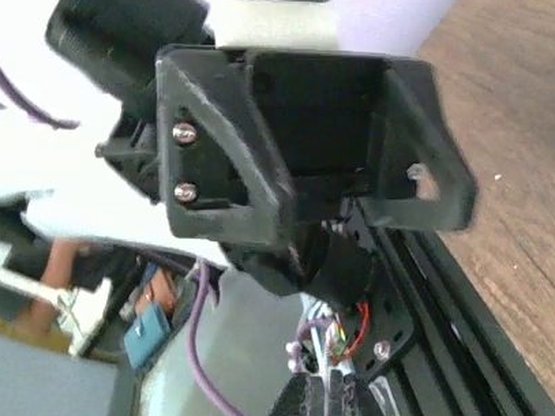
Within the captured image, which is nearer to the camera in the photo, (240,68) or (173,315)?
(240,68)

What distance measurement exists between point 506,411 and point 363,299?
17.3 centimetres

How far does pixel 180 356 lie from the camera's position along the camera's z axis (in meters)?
0.827

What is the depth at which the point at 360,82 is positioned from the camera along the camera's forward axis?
0.675ft

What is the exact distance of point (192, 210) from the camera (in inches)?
7.37

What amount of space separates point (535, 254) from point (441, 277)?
0.283 ft

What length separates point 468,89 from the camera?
50.7cm

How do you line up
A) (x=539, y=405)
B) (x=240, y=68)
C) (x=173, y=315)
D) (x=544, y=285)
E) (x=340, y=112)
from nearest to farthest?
1. (x=240, y=68)
2. (x=340, y=112)
3. (x=539, y=405)
4. (x=544, y=285)
5. (x=173, y=315)

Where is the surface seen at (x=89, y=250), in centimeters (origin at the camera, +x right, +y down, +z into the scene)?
(-51.1, 11.6, 149.2)

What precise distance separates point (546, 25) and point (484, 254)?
221 millimetres

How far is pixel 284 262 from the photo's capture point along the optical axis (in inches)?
17.00

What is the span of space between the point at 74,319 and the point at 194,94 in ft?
4.416

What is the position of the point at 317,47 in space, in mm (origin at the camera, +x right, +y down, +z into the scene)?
(16, -63, 208)

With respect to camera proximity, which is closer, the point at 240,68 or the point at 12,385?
the point at 240,68

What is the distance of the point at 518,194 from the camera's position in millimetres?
387

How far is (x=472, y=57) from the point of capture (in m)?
0.526

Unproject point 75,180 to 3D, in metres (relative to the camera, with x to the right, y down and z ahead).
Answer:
(-0.147, -0.020, 0.401)

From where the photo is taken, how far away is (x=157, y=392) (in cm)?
84.1

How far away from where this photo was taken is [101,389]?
3.045 meters

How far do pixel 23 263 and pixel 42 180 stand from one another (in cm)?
109.5

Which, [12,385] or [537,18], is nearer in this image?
[537,18]

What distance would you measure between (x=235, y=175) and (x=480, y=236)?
0.276 metres

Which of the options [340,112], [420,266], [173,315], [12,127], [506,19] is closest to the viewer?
[340,112]
